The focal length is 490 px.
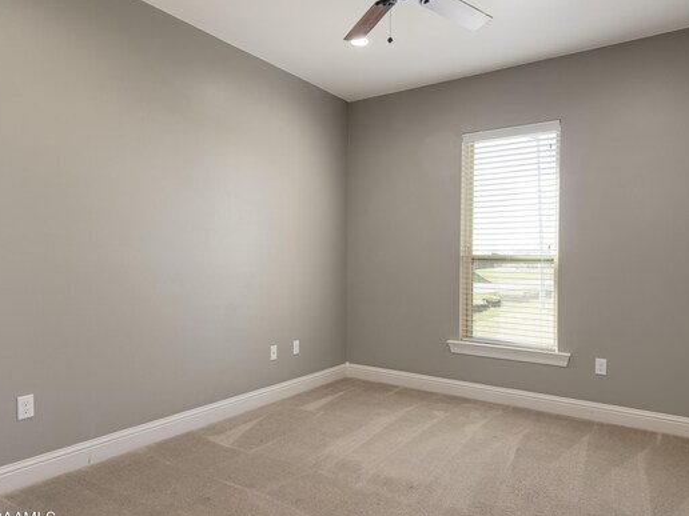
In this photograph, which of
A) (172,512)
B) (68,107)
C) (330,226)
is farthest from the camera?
(330,226)

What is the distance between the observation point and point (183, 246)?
3.32 metres

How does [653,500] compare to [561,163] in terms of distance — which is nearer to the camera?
[653,500]

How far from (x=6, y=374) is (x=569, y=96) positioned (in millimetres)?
4020

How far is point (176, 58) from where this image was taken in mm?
3276

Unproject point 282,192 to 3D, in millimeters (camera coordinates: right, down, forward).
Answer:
(-520, -552, 4133)

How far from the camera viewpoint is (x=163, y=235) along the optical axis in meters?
3.19

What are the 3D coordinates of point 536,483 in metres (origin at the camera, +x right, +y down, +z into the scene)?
(1.01, 1.19, 2.52)

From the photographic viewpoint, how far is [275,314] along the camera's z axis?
13.3 feet

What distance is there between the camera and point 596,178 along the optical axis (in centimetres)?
354

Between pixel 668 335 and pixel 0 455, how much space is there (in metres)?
4.01

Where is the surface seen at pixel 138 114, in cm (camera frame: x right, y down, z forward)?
(-127, -89, 306)

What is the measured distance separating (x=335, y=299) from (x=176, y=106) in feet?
7.51

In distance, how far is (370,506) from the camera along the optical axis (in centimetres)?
230

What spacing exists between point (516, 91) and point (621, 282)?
1.71 metres

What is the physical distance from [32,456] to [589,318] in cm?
362

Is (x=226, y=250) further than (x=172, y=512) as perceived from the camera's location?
Yes

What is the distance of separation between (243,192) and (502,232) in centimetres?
211

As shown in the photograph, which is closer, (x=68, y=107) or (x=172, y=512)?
(x=172, y=512)

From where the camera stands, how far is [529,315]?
3.83m

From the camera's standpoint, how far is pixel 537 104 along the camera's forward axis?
12.4 feet

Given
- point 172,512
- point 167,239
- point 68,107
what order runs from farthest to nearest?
point 167,239 → point 68,107 → point 172,512

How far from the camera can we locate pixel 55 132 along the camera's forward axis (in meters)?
2.65
